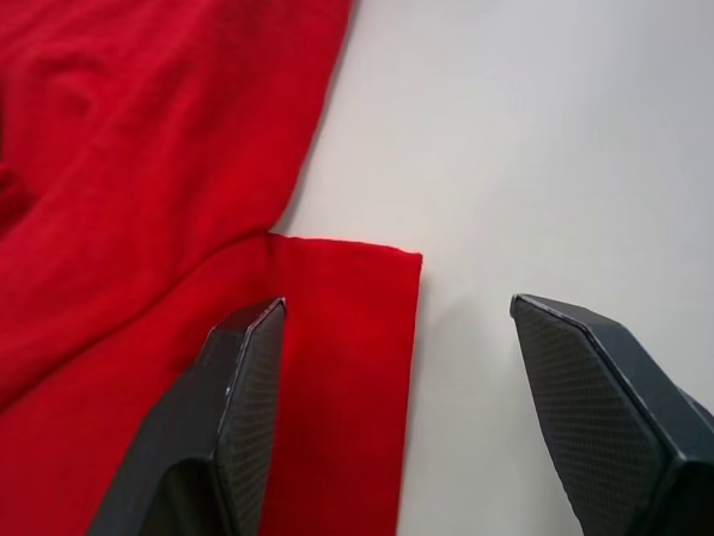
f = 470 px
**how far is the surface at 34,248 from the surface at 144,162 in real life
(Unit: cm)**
3.6 cm

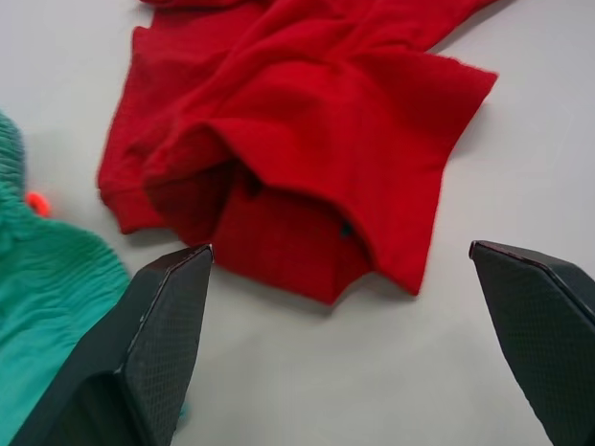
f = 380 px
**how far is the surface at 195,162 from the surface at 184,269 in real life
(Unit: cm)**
5.5 cm

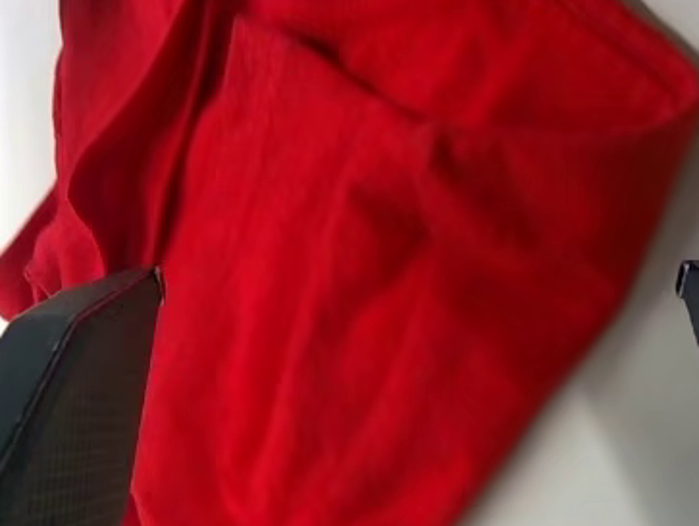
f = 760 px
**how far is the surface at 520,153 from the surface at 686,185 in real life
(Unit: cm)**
2.3 cm

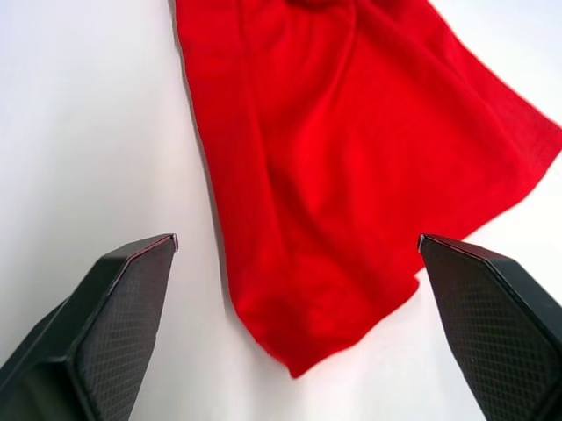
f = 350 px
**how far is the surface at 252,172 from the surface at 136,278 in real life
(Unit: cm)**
11.2 cm

